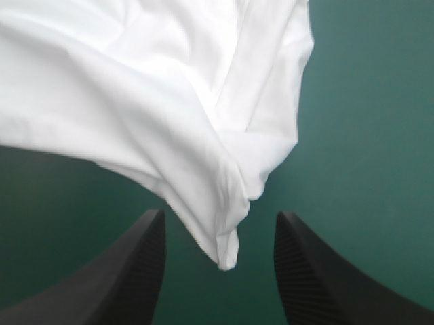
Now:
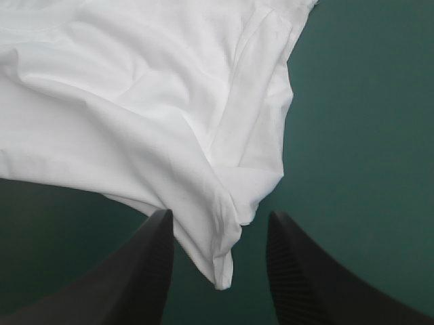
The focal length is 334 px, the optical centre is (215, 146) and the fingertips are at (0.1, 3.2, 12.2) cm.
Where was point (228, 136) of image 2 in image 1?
[236, 95]
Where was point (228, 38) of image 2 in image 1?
out of view
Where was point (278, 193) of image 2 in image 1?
[291, 161]
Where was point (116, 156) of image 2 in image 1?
[108, 118]
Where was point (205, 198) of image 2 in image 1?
[208, 168]
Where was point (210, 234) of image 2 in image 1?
[213, 209]
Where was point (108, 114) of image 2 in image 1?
[95, 67]
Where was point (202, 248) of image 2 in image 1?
[204, 223]
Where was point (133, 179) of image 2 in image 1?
[127, 145]
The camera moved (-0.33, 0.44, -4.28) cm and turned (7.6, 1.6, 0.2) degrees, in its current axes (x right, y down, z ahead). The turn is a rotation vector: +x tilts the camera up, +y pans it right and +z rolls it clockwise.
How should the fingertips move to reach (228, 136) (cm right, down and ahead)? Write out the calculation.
In image 1: (236, 95)
Lens distortion: small
With the camera's turn undone = (236, 95) rotated by (-7.6, -1.6, -0.2) degrees = (226, 140)
Shift in y = 140 − 136 = 4 px, too small to triangulate
Depth by eye ≈ 31.3 cm
Right of the camera = (x − centre x) × depth / focal length = (228 − 215) × 31.3 / 334 = 1.2 cm
Down from the camera = (y − centre y) × depth / focal length = (136 − 146) × 31.3 / 334 = -0.9 cm
Offset = (right, down, depth) − fingertips = (1.2, -0.9, 31.3) − (0.1, 3.2, 12.2) = (1.1, -4.1, 19.1) cm
Would the fingertips close on that exact spot? no
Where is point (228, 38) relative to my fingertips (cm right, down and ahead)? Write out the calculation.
In image 1: out of view, so can't triangulate
Depth by eye ≈ 33.3 cm
Right of the camera = (x − centre x) × depth / focal length = (228 − 215) × 33.3 / 334 = 1.3 cm
Down from the camera = (y − centre y) × depth / focal length = (38 − 146) × 33.3 / 334 = -10.8 cm
Offset = (right, down, depth) − fingertips = (1.3, -10.8, 33.3) − (0.1, 3.2, 12.2) = (1.2, -14.0, 21.1) cm
Would the fingertips close on that exact spot? no
